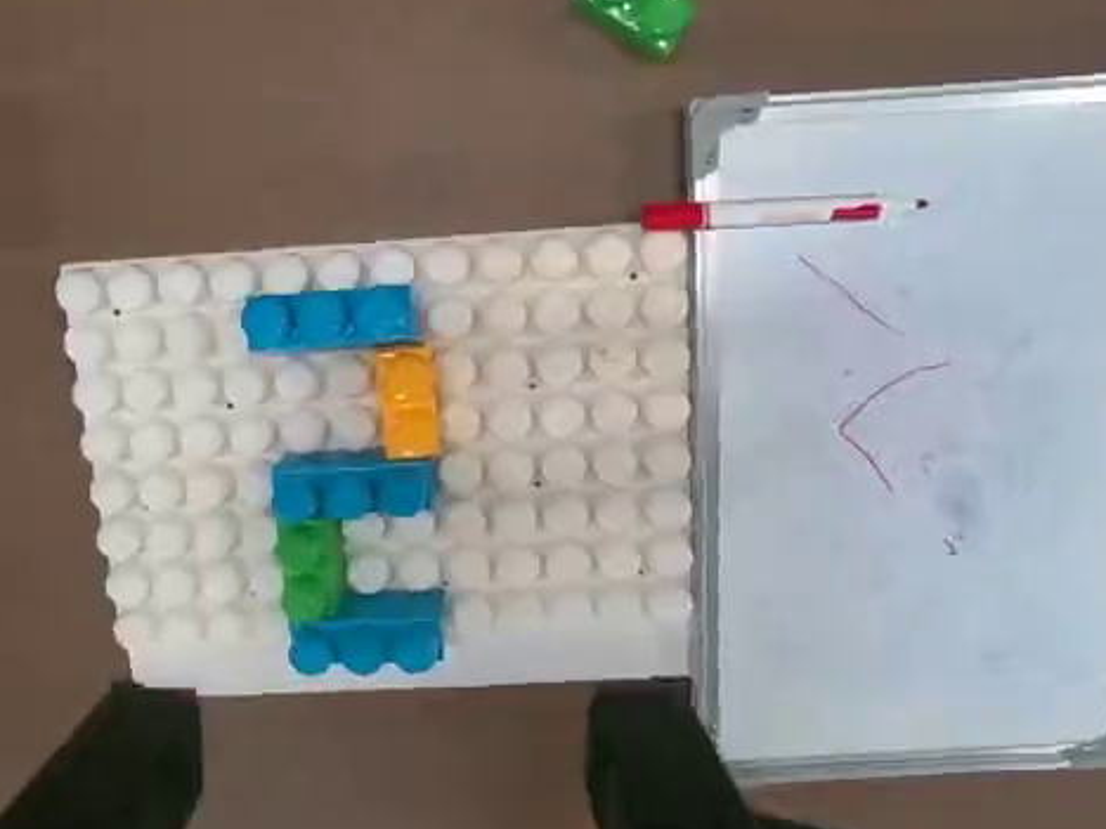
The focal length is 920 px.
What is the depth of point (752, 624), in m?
0.588
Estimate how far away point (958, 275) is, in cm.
53.6
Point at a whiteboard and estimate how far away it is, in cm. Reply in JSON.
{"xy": [1019, 549], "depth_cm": 57.5}
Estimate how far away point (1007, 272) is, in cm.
53.6
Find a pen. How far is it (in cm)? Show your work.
Location: (781, 213)
Edges: (641, 218), (927, 207)
Apparent span = √((927 - 641)² + (218 - 207)²) = 286 px
Actual span ≈ 16.9 cm
Distance from the camera = focal length · actual span / apparent span = 920 · 16.9 / 286 = 54.4 cm
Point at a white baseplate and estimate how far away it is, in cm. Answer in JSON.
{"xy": [570, 431], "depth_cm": 55.0}
